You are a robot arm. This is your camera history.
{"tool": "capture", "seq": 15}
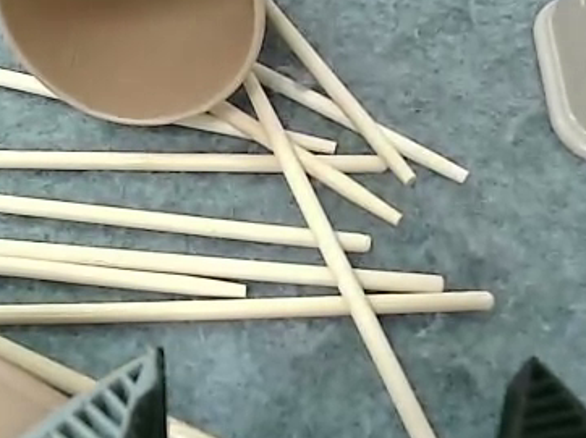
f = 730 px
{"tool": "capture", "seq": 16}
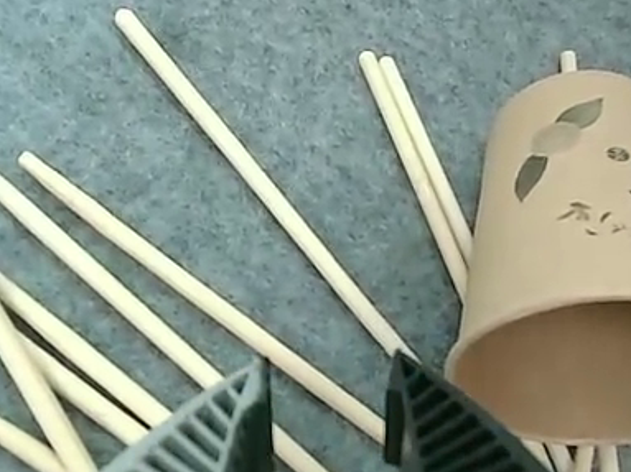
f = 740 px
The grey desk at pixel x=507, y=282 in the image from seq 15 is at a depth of 215 millimeters.
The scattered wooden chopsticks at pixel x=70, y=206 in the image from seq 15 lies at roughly 212 millimeters from the camera.
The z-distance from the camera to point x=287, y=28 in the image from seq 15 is 254 millimeters.
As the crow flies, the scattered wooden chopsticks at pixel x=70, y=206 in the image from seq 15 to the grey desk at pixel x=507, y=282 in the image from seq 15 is 129 millimeters.
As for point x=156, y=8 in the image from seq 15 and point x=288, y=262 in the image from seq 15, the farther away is point x=156, y=8 in the image from seq 15.
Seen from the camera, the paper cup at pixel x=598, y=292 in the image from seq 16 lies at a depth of 148 millimeters.
